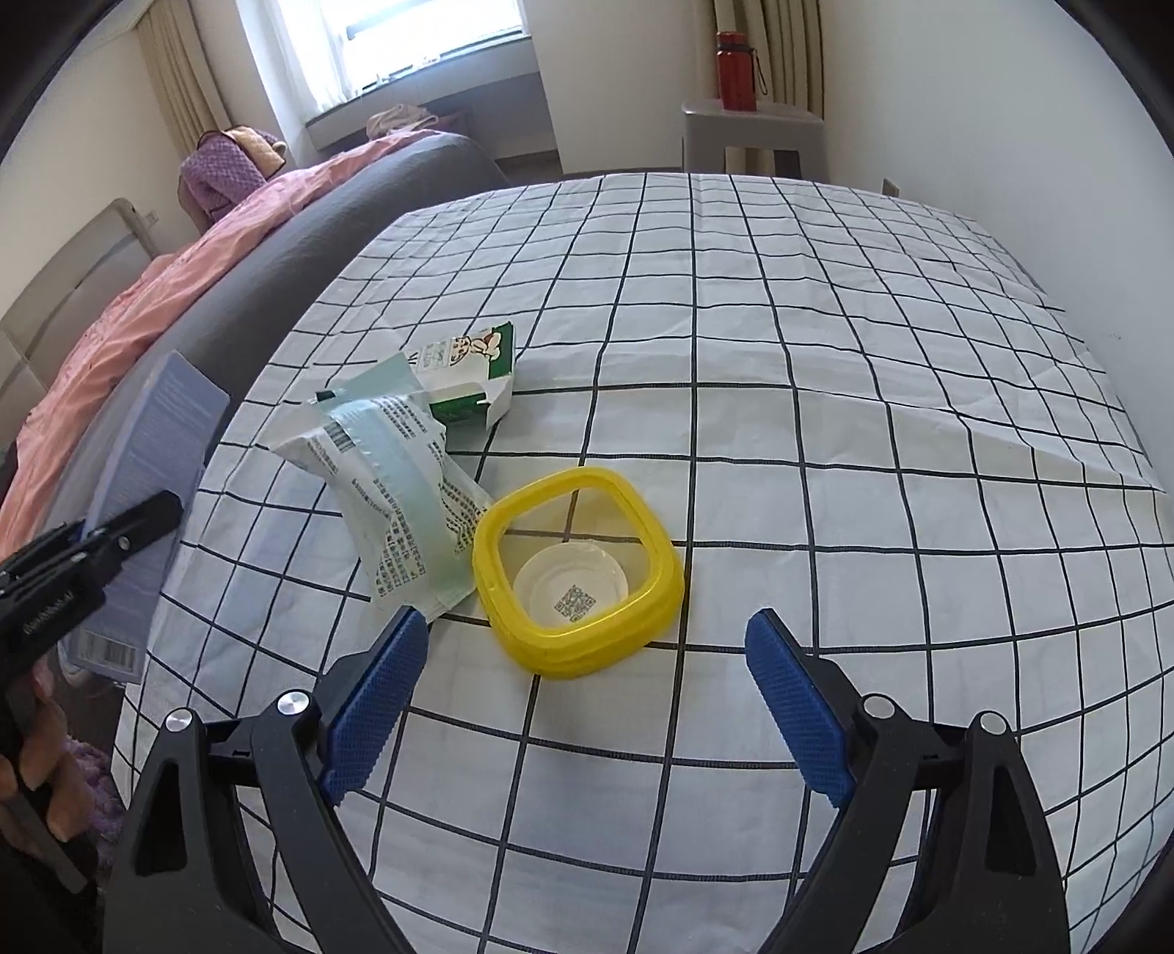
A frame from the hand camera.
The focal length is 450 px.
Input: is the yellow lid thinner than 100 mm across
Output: Yep
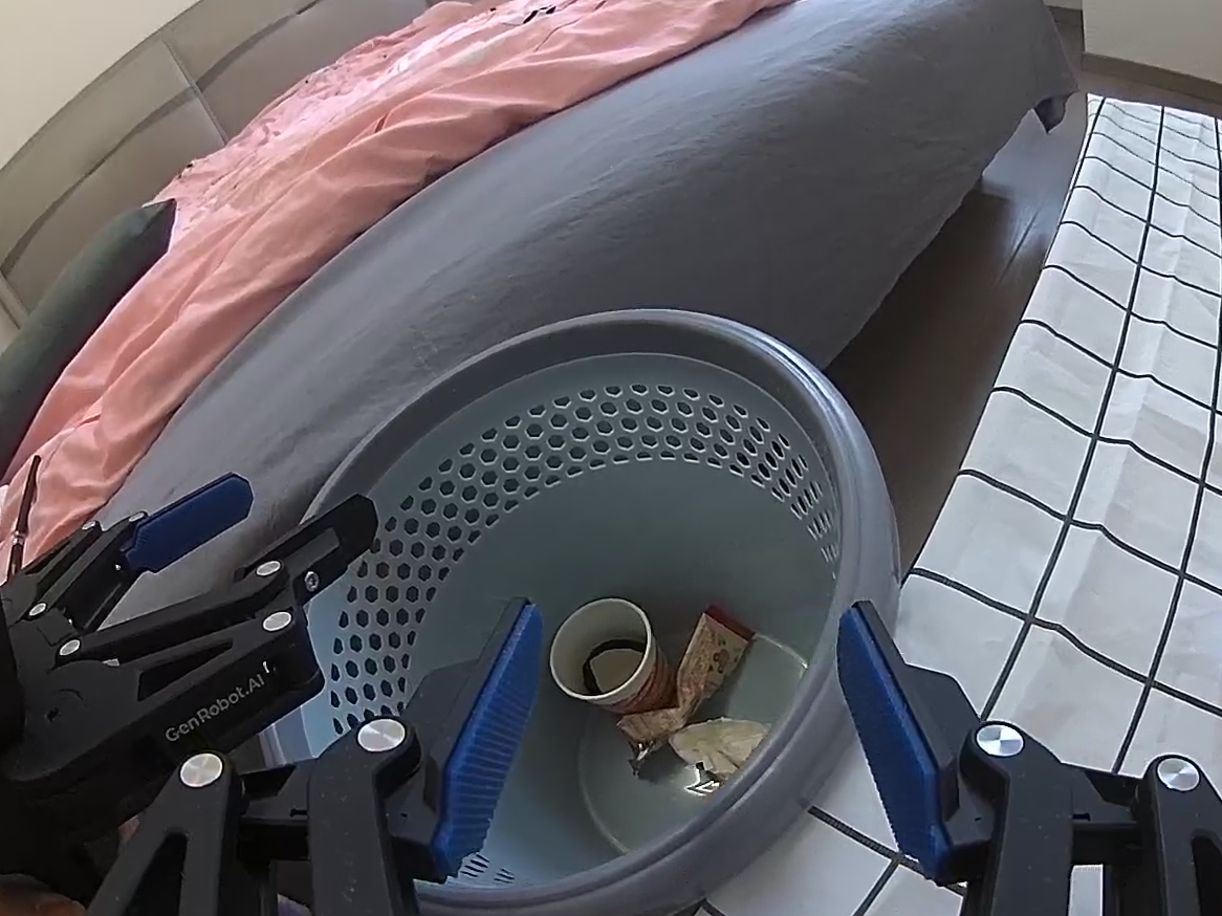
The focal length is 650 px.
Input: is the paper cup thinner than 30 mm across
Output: Nope
